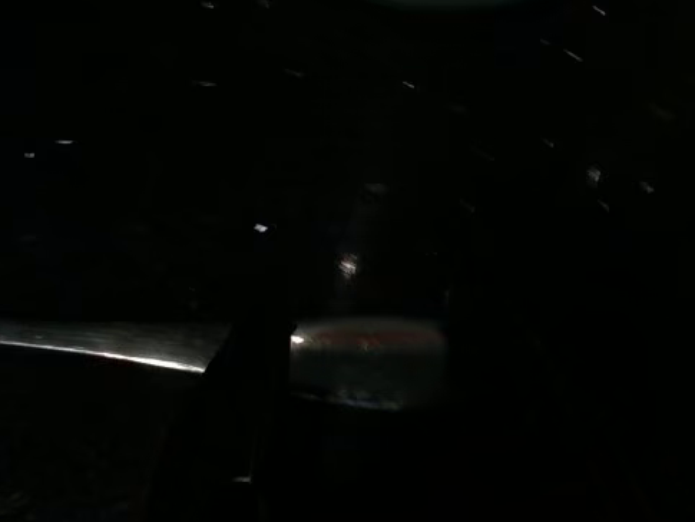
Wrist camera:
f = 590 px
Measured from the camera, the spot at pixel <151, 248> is 121 mm away.
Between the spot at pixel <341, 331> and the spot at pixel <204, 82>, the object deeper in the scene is the spot at pixel <204, 82>.
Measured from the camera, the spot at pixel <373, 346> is 108 mm away.
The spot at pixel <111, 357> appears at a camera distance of 117 mm.
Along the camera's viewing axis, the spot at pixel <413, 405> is 102 mm out.
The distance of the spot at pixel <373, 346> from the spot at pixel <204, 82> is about 90 mm.
